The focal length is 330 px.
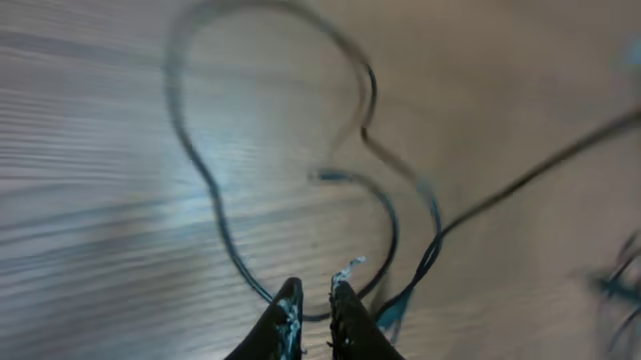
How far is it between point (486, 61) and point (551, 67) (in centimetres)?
17.1

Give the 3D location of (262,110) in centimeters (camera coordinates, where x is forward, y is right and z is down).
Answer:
(27.7, -5.0, -6.0)

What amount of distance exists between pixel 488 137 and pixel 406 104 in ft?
0.470

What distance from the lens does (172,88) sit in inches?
9.61

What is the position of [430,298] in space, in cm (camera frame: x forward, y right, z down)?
(35.1, 11.8, 12.8)

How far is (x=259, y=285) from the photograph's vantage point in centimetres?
26.3

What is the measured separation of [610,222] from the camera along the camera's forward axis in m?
0.570

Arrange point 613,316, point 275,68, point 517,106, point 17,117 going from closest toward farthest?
point 17,117
point 275,68
point 517,106
point 613,316

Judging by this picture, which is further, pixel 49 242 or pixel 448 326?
pixel 448 326

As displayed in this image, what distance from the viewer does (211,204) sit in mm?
251

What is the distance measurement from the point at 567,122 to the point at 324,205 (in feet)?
1.555

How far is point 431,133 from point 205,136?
0.247 metres

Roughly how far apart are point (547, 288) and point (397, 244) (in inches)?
11.37

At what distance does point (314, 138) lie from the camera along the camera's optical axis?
0.981 feet

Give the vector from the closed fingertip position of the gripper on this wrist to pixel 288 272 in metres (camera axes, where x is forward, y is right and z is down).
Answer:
(0.181, -0.027, 0.045)

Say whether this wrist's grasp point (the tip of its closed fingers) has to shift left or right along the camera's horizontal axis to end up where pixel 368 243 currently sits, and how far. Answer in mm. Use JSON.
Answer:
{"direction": "right", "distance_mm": 46}

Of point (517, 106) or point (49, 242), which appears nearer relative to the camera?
point (49, 242)

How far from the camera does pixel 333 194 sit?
303 mm

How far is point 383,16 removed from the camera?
13.84 inches

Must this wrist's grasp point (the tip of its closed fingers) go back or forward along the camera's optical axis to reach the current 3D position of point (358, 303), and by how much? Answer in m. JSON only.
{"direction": "back", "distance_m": 0.019}

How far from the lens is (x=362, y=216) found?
317 millimetres

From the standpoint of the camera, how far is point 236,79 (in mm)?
269

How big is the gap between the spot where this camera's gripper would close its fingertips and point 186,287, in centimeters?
17.8

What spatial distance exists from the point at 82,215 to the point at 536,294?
528 mm

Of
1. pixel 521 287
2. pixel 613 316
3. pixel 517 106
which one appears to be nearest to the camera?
pixel 521 287

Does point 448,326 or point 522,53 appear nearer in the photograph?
point 448,326

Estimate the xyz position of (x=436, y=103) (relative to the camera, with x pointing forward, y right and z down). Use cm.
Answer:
(37.9, 13.4, -9.0)
